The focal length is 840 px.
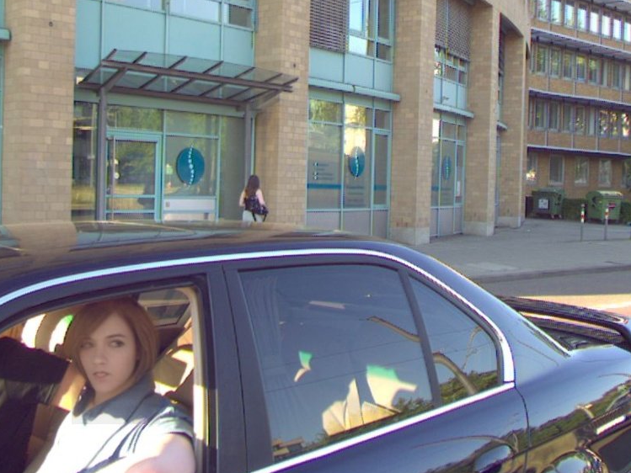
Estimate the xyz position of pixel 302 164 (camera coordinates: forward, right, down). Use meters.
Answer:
(17.01, -0.28, -1.42)

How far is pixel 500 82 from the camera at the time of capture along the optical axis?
3002cm

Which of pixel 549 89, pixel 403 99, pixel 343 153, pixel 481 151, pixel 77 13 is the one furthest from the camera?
pixel 549 89

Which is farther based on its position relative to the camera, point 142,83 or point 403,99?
point 403,99

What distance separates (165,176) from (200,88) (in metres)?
1.74

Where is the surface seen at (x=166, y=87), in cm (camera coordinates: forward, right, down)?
(1513, -275, -264)

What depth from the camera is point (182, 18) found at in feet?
50.4

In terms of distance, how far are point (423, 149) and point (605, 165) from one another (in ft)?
131

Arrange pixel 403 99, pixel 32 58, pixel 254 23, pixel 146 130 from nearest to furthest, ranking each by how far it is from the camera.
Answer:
1. pixel 32 58
2. pixel 146 130
3. pixel 254 23
4. pixel 403 99

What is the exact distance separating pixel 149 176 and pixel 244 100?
2.36 m

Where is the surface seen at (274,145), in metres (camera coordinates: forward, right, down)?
(16.58, -0.84, -1.75)

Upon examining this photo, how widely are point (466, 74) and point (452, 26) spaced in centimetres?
221

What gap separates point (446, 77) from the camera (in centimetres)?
2407

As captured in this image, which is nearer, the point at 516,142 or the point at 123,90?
the point at 123,90

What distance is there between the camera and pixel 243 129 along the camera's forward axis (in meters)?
16.4

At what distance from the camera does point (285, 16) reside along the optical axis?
16.4 m

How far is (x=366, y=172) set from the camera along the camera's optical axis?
20686mm

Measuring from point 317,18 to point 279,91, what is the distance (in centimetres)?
262

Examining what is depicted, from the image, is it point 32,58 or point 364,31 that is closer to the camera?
point 32,58

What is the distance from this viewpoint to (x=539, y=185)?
40.3 metres

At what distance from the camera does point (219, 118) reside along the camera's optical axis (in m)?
16.2

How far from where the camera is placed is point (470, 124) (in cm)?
2593

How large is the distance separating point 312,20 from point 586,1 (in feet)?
130
